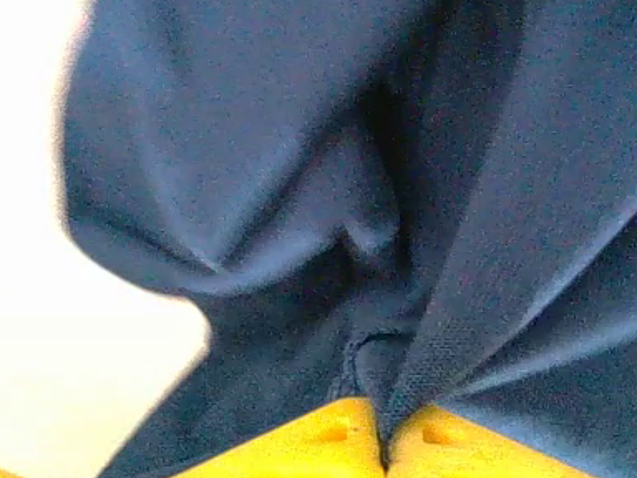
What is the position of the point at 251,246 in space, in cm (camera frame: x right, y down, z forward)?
(-1.6, 0.2, 16.6)

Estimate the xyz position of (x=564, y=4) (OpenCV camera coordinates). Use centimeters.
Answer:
(6.1, -5.8, 15.4)

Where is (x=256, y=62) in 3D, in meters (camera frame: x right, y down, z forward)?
(-0.015, -0.043, 0.159)

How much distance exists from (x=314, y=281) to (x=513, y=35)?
8.7cm

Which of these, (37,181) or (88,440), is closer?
(88,440)

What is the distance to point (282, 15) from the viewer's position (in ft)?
0.51

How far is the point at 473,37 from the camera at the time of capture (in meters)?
0.17

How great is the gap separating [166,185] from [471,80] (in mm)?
84

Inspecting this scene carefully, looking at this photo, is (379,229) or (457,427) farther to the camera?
(379,229)

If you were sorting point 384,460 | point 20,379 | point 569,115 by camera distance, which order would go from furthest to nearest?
point 20,379
point 569,115
point 384,460

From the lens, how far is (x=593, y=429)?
0.16 meters

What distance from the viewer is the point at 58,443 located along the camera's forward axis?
0.29 m

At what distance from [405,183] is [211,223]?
0.177ft

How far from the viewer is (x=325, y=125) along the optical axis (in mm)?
159

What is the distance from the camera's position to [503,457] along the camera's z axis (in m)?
0.07

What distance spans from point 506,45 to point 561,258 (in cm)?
6.2

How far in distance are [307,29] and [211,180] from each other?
43 millimetres

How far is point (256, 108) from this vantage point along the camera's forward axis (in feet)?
0.52

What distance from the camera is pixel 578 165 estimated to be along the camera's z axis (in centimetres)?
14.4

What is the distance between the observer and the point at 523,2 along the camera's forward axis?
162 mm

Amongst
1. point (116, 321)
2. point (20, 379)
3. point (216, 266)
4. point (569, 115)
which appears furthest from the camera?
point (20, 379)

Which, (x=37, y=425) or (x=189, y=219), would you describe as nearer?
(x=189, y=219)
